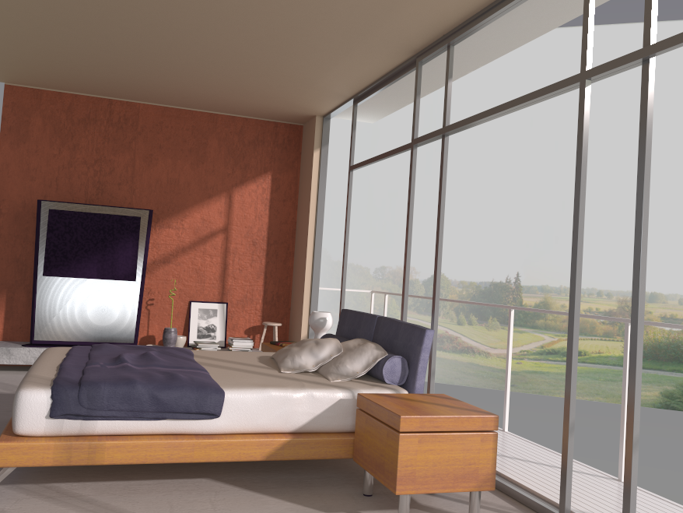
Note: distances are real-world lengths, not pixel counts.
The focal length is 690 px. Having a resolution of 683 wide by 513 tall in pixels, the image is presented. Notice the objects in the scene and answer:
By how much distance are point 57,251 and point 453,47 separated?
4801 mm

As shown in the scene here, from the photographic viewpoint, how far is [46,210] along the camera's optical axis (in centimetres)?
753

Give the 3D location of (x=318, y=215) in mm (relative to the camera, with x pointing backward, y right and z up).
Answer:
(-8301, -276, 497)

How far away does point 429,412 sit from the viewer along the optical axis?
140 inches

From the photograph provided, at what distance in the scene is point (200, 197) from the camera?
27.7 feet

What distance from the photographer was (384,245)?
25.7 meters

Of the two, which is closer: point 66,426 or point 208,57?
point 66,426

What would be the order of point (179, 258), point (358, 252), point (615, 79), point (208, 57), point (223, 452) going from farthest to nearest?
point (358, 252) > point (615, 79) > point (179, 258) > point (208, 57) > point (223, 452)

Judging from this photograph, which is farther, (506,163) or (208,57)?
(506,163)

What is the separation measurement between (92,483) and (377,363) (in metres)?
1.82

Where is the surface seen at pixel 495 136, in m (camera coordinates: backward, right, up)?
(-24.41, 5.47, 4.26)

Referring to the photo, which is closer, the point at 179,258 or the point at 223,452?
the point at 223,452

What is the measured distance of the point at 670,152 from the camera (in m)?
22.4

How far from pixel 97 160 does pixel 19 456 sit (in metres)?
5.20

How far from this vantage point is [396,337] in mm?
4746

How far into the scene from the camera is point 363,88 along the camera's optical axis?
6993mm

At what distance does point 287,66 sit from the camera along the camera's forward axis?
643 centimetres

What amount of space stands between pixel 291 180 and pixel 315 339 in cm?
421

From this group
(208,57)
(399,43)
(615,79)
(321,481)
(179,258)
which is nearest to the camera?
(321,481)

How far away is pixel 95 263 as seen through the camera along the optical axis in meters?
7.66

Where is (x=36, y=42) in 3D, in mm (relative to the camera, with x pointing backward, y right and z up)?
(-6212, -2748, 1931)

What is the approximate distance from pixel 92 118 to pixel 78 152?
44 centimetres

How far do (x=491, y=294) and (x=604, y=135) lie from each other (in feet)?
21.6
